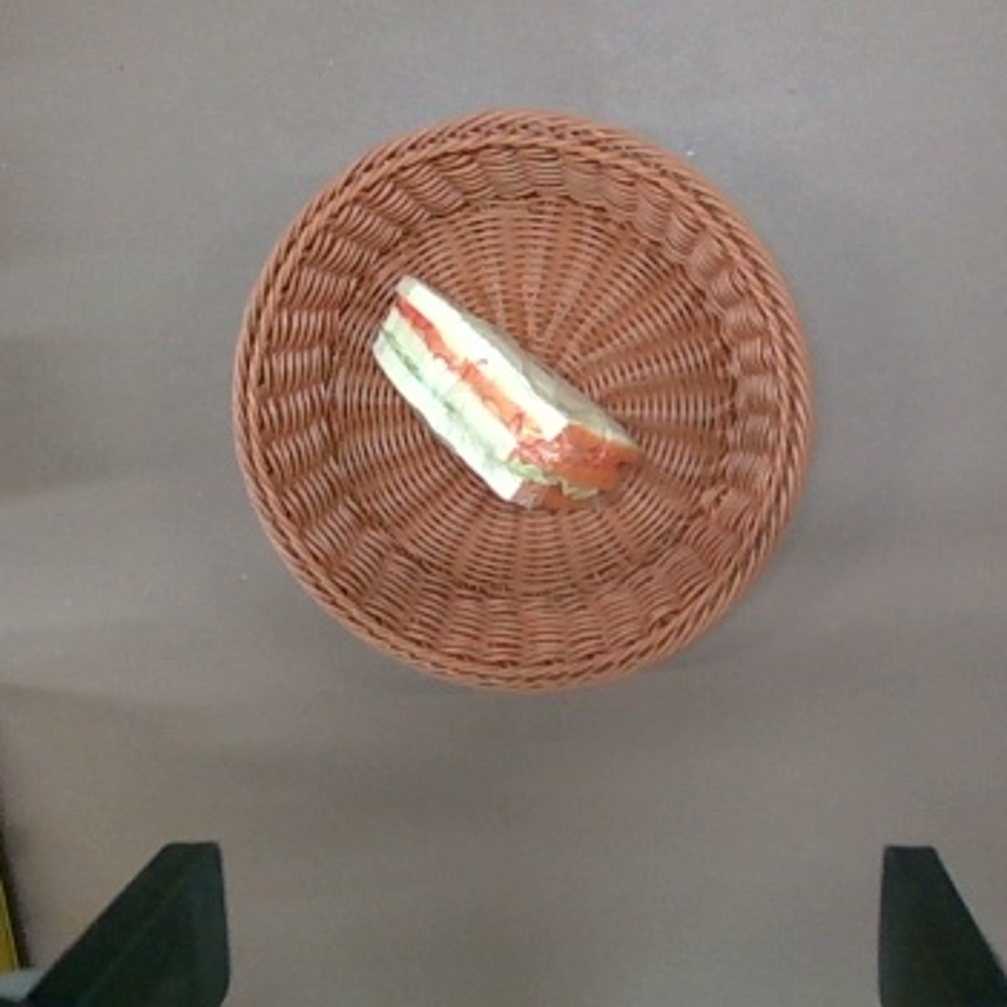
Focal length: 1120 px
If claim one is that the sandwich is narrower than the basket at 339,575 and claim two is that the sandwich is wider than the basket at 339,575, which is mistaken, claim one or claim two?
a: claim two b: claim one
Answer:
a
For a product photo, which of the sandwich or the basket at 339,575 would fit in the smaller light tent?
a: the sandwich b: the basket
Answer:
a
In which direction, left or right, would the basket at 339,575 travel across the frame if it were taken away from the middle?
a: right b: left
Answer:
b
